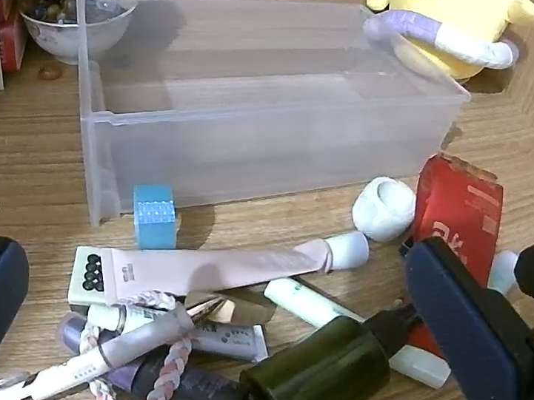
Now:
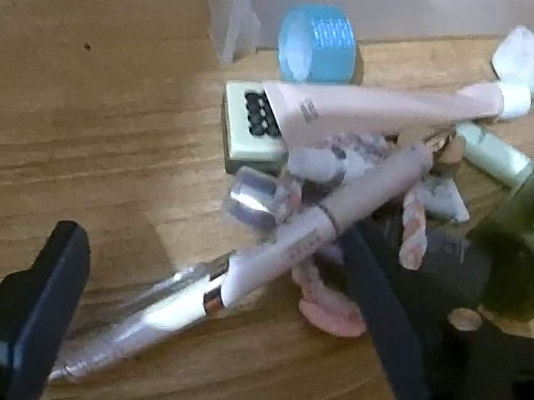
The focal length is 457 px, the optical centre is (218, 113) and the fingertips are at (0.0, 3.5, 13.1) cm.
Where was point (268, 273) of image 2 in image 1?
[60, 387]
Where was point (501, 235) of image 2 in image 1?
[256, 383]
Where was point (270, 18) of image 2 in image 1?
[124, 193]
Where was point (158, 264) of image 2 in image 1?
[14, 368]
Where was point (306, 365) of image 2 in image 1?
out of view
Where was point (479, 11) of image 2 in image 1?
[363, 156]
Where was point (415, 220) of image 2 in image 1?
[174, 364]
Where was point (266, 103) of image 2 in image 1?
[99, 265]
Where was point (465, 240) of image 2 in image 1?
[230, 381]
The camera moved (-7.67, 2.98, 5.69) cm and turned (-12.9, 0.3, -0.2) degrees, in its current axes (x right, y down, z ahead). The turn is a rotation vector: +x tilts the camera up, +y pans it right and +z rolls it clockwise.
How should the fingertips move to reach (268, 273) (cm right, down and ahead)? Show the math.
In image 1: (60, 387)
Lens distortion: too large to triangulate
Depth ~ 11.5 cm
Right of the camera ~ 1.3 cm
Down from the camera ~ 4.2 cm
Offset = (right, down, depth) - fingertips = (1.3, 4.2, 11.5) - (0.0, 3.5, 13.1) = (1.3, 0.7, -1.6) cm
If I closed now, would that point be between the fingertips? yes
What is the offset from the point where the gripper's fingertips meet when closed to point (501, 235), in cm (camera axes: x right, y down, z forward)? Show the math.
In image 1: (256, 383)
Lens distortion: too large to triangulate
Depth ~ 11.9 cm
Right of the camera ~ 8.8 cm
Down from the camera ~ 3.8 cm
Offset = (right, down, depth) - fingertips = (8.8, 3.8, 11.9) - (0.0, 3.5, 13.1) = (8.8, 0.3, -1.2) cm
If I closed now, would that point be between the fingertips? no
